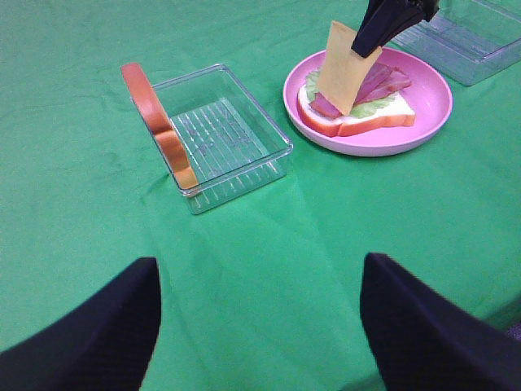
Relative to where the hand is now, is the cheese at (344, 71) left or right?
right
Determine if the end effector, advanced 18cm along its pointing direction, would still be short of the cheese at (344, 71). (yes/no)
yes
